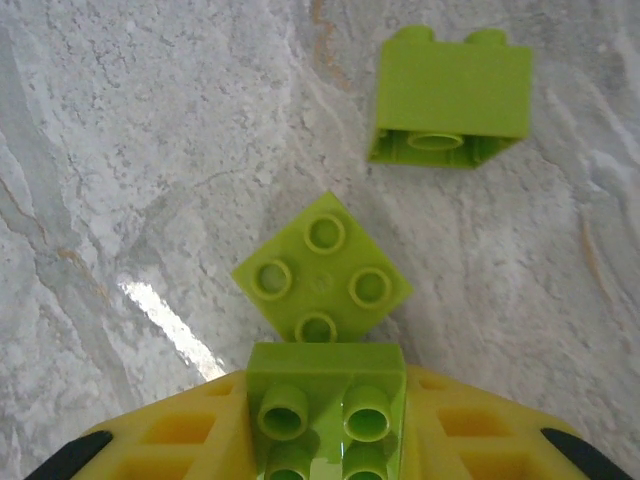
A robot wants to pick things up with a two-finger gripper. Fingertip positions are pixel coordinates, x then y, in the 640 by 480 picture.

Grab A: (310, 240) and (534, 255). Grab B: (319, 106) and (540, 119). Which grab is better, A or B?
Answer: B

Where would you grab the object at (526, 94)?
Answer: [[282, 144], [571, 95]]

